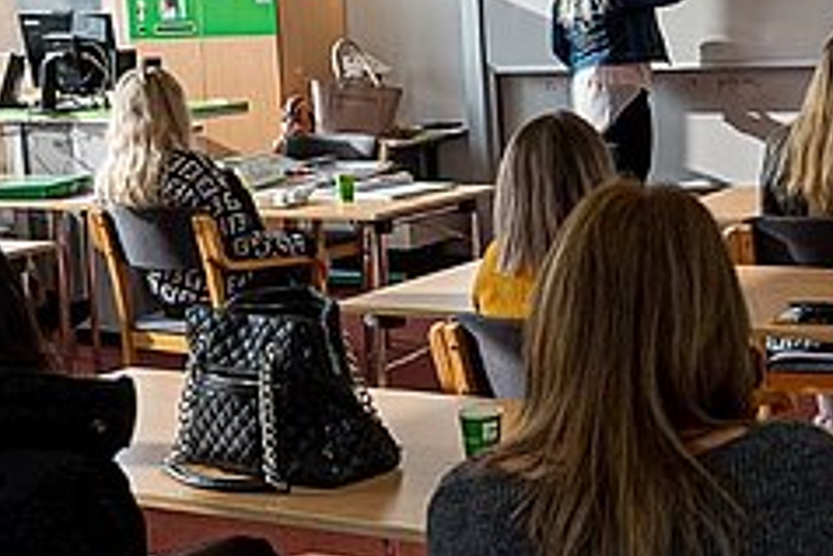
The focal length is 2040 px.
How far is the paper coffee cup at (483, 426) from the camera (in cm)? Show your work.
Edge pixels: (478, 401), (477, 457)
Physical size ≈ 8.8 cm
Size in pixels = √((478 - 477)² + (457 - 401)²) = 56 px
Distance = focal length × physical size / size in pixels = 2040 × 8.8 / 56 = 320.6 cm
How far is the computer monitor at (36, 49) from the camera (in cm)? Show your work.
Edge pixels: (34, 11), (34, 87)
Physical size ≈ 31.3 cm
Size in pixels = 87 - 11 = 76 px
Distance = focal length × physical size / size in pixels = 2040 × 31.3 / 76 = 840.2 cm
